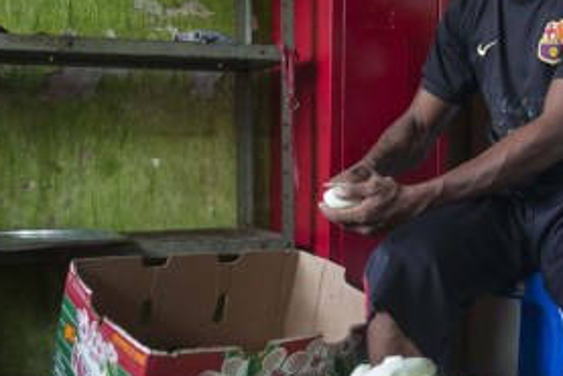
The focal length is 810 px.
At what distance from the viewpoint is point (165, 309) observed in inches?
73.2

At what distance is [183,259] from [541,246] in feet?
2.56

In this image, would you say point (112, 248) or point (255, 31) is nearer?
point (112, 248)

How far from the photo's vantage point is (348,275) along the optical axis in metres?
2.04

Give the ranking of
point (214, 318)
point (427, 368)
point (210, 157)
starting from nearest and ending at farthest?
1. point (427, 368)
2. point (214, 318)
3. point (210, 157)

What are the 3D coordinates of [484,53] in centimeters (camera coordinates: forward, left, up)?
(182, -46, 30)

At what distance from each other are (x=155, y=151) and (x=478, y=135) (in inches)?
35.9

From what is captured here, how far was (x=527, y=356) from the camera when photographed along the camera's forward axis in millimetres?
1698

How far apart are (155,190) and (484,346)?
39.6 inches

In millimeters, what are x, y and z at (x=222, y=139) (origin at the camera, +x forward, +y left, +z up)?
(2360, 170, 141)

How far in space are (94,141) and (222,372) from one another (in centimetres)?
109

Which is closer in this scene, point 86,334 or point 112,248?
point 86,334

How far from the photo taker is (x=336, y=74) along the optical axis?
2042mm

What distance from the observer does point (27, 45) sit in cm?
179

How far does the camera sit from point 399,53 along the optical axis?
82.7 inches

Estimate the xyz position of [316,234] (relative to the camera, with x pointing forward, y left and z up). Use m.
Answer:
(2.12, -0.09, -0.12)

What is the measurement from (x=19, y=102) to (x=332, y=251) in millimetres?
920

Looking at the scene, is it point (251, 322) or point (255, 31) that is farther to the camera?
point (255, 31)

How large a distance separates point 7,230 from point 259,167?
0.71 metres

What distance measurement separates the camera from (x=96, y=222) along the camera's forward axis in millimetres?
2243

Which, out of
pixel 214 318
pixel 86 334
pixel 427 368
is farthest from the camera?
pixel 214 318

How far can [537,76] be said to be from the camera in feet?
5.56

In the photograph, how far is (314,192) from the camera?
2.14 meters
